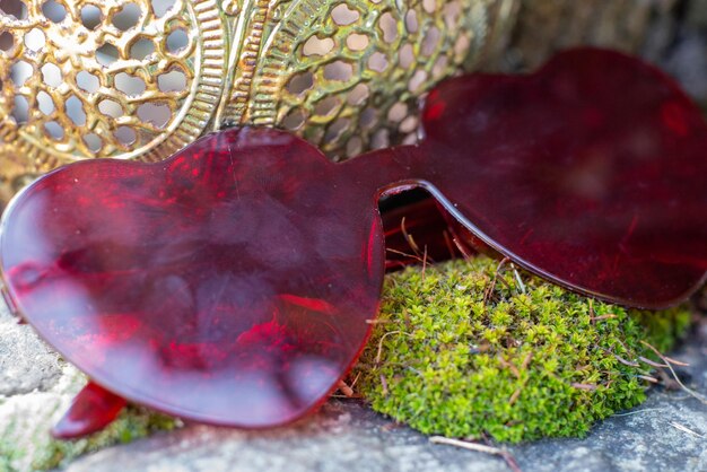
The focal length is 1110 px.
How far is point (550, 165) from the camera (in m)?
0.215
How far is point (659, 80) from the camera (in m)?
0.237
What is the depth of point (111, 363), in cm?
17.0
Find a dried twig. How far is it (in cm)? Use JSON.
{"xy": [494, 281], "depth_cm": 19.7}
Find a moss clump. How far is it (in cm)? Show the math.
Pixel: (504, 354)
Endpoints: (366, 349), (666, 349)
Size in pixels = 666 - 366 = 300 px
Real size: about 5.1 cm
Depth = focal length * real size / size in pixels = 1110 * 5.1 / 300 = 18.9 cm
